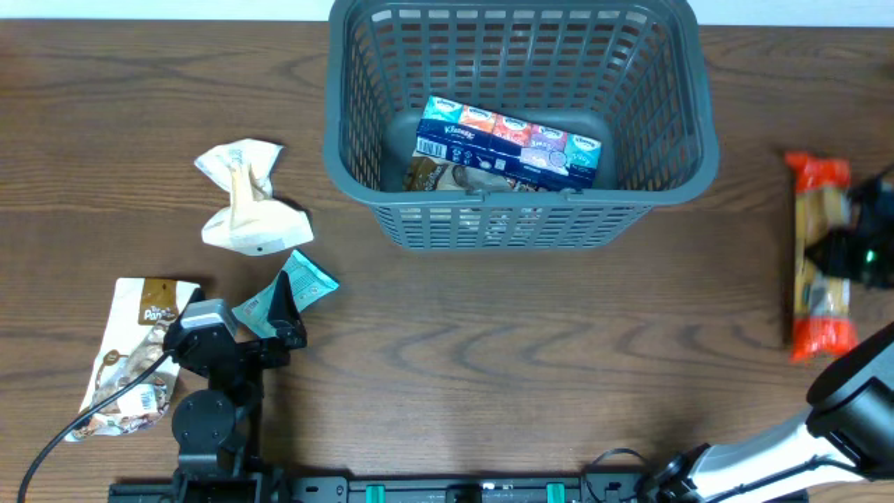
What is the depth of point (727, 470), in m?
0.63
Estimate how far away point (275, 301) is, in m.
0.70
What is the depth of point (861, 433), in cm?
48.8
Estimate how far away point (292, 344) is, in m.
0.73
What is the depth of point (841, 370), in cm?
51.1
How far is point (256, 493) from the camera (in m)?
0.63
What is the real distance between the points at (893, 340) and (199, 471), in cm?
59.2
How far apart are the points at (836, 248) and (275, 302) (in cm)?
67.5
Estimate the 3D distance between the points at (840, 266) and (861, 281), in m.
0.03
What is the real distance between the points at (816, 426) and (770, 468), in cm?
9.0
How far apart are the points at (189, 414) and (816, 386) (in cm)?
54.7
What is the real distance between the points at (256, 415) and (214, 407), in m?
0.09
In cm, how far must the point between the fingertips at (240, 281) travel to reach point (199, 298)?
5.1
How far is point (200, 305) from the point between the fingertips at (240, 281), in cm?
5.5
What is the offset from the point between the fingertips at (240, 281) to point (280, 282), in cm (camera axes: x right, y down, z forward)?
5.2, 0.1, -2.1
